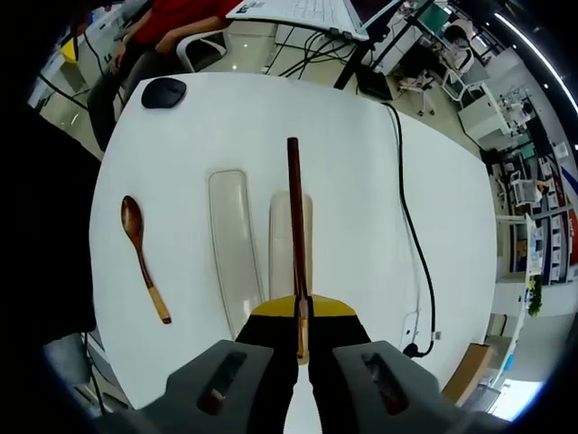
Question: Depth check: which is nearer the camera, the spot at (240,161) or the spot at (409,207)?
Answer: The spot at (240,161)

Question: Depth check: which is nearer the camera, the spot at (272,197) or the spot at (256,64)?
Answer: The spot at (272,197)

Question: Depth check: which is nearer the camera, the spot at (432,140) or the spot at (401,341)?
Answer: The spot at (401,341)

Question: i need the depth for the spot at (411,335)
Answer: 27.5 cm

